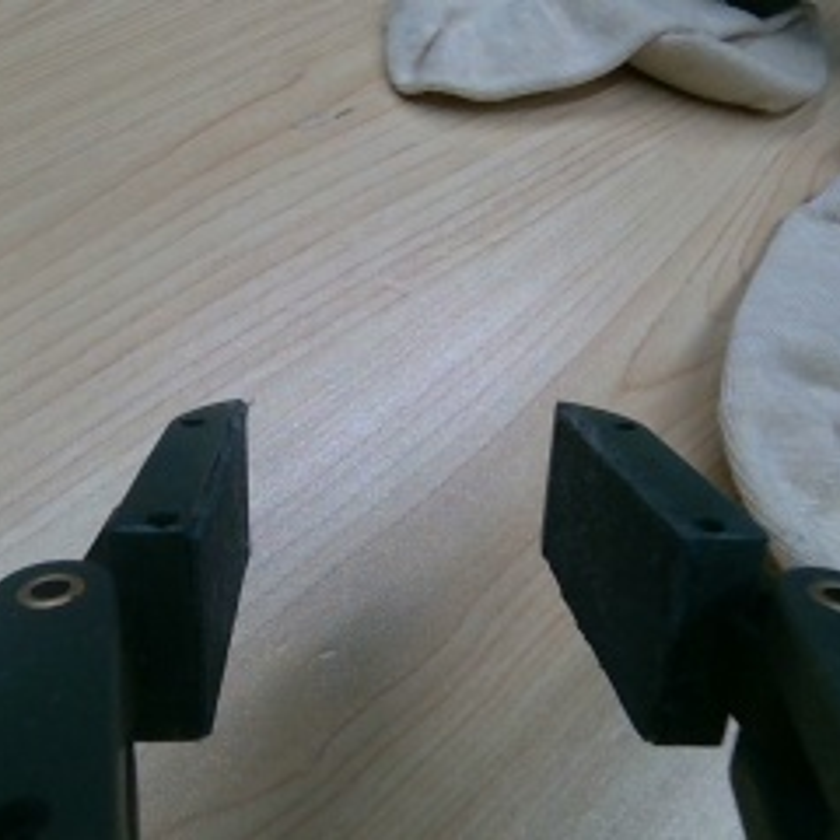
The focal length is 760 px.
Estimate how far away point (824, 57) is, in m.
0.225
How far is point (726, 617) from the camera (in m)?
0.071
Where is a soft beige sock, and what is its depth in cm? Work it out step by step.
Location: (470, 47)
Endpoints: (386, 42), (823, 59)
Span in the image = sqrt((823 - 386)^2 + (59 - 42)^2) = 437 px
Real span: about 13.0 cm
Distance from the camera = focal length * real span / span in the image = 760 * 13.0 / 437 = 22.6 cm
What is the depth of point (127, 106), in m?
0.208
